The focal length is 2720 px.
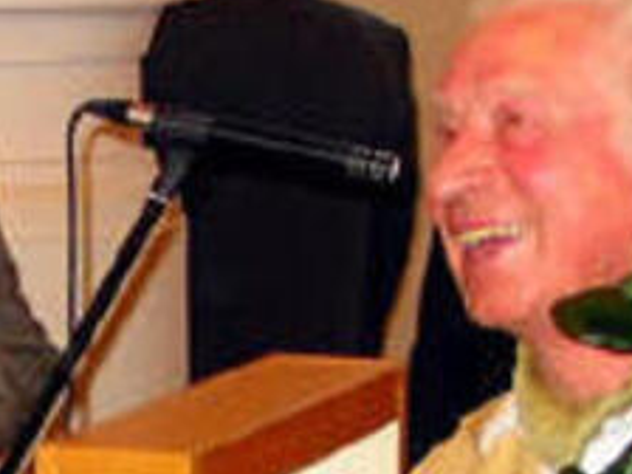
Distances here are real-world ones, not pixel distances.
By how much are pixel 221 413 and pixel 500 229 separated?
550 mm

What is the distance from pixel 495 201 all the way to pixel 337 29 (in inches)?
135

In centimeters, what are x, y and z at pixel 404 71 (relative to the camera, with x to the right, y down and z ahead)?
(21, -38, 634)

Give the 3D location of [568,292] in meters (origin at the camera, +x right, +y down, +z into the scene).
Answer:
(0.24, 0.05, 2.63)

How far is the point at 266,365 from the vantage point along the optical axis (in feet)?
11.4

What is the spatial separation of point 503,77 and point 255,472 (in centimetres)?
57

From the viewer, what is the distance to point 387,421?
346 centimetres

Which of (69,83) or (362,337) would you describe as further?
(362,337)

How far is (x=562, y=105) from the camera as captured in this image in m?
2.66

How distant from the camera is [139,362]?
4534mm

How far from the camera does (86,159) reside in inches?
174

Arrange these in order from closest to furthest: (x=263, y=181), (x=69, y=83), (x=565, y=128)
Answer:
(x=565, y=128) → (x=69, y=83) → (x=263, y=181)

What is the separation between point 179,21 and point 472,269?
3564 millimetres

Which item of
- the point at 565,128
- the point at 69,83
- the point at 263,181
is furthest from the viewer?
the point at 263,181

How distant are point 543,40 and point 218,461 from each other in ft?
1.88

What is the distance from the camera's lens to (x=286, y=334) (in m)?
6.07

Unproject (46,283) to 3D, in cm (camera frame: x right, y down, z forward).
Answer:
(-44, 8, 439)

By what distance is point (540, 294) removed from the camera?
2.63 metres

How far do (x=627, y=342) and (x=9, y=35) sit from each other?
8.25 feet

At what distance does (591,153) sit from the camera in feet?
8.68

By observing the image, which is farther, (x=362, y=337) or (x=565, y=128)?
(x=362, y=337)

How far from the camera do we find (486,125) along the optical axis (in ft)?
8.83
